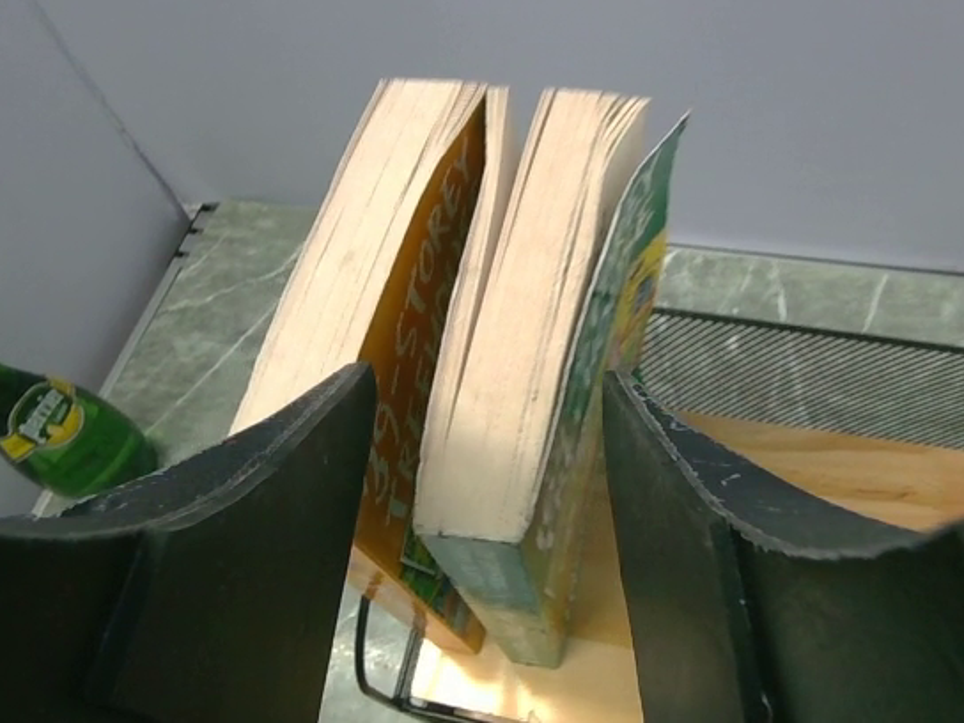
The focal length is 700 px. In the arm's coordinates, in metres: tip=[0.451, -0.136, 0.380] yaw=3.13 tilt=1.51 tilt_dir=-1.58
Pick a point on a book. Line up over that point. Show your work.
Book: at (511, 435)
Where the gripper would land: (488, 390)
Gap right in the picture ≈ 0.005 m
Gap up in the picture ≈ -0.010 m
Picture right, in the arm's axes = (cos(yaw), sin(yaw)) = (cos(3.13), sin(3.13)) = (-1.000, 0.012)
Picture up, in the arm's axes = (-sin(yaw), cos(yaw)) = (-0.012, -1.000)
Move = gap right * picture right + gap up * picture up = 0.005 * (-1.000, 0.012) + (-0.010) * (-0.012, -1.000) = (-0.005, 0.010) m
Goal = tip + move = (0.451, -0.136) + (-0.005, 0.010) = (0.446, -0.126) m
Length of the move = sqrt((-0.005)^2 + 0.010^2) = 0.011 m
Lined up already (within 0.02 m)? 0.011 < 0.02, so yes
